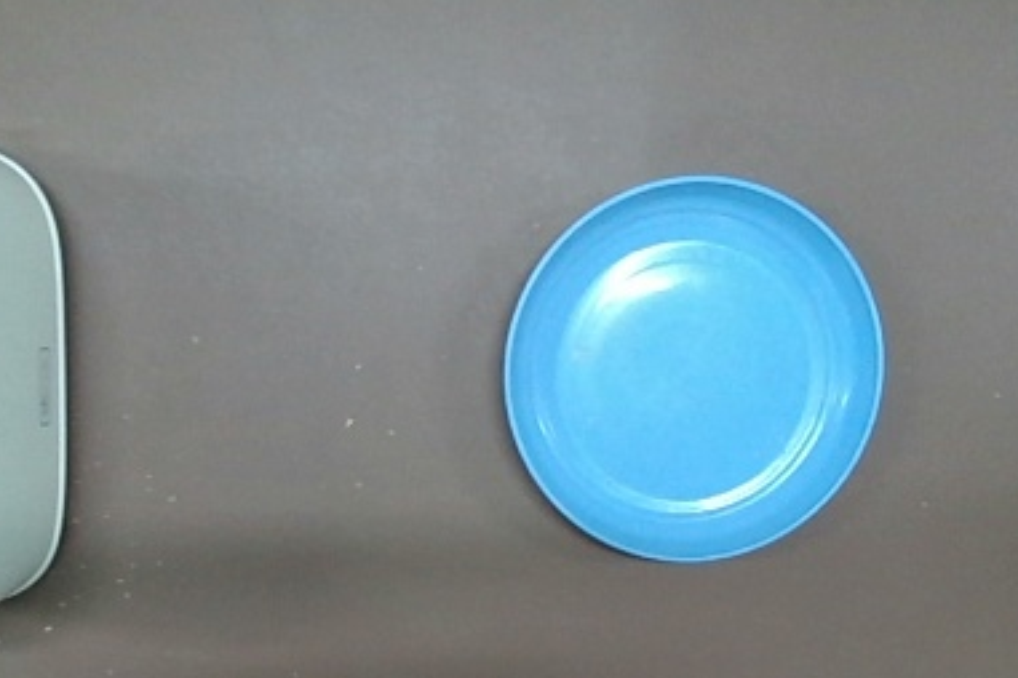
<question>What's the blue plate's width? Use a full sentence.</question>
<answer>The real-world width of the blue plate is close to 19.8 cm.</answer>
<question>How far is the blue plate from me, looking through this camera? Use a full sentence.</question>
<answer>The distance between the lens and the blue plate is 54.8 cm.</answer>
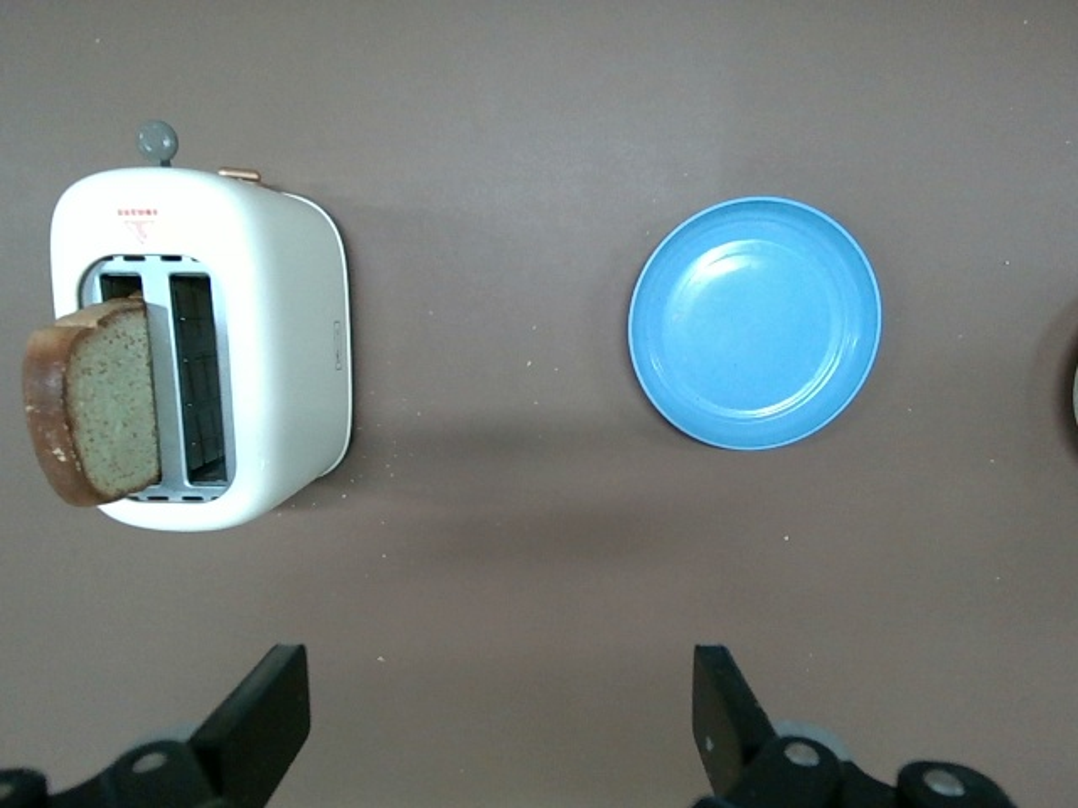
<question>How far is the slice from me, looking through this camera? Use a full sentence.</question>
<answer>The distance between the lens and the slice is 33.5 cm.</answer>
